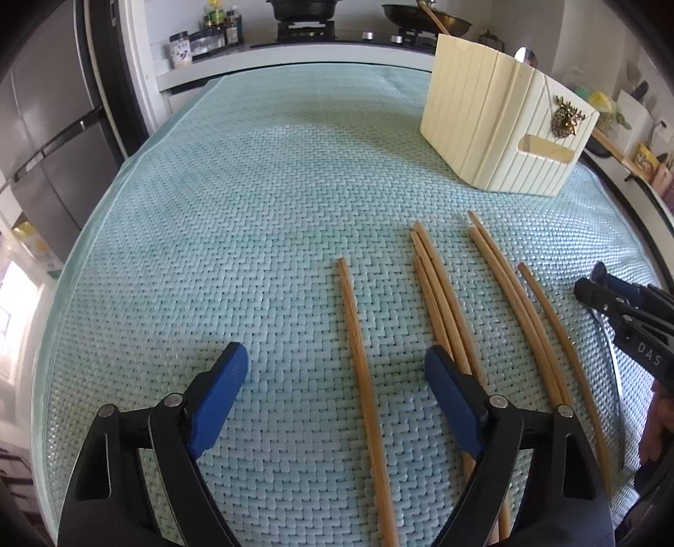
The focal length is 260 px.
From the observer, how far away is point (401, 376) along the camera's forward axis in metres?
0.113

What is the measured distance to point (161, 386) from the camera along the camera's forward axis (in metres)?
0.103

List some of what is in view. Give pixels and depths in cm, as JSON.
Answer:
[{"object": "chopsticks", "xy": [442, 303], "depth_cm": 13.2}]

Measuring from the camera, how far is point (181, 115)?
309mm

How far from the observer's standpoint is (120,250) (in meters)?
0.152

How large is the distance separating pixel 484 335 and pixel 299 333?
9.9 cm

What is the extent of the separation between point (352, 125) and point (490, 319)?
23.7 cm

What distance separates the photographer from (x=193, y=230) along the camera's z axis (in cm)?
16.2

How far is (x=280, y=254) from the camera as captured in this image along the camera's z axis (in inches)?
5.96

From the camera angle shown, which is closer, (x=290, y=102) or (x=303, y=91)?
(x=290, y=102)

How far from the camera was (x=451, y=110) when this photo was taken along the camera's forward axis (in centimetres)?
18.2

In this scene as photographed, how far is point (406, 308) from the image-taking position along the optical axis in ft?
0.436

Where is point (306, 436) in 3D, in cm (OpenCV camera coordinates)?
(-1.2, 6.8, 9.7)

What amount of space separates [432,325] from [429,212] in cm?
8.9

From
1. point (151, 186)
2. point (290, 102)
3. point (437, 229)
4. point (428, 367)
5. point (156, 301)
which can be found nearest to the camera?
point (428, 367)

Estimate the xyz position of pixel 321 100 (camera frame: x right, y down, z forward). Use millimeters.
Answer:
(-19, -249, 303)

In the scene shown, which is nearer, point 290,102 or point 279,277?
point 279,277

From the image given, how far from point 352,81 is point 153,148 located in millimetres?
353
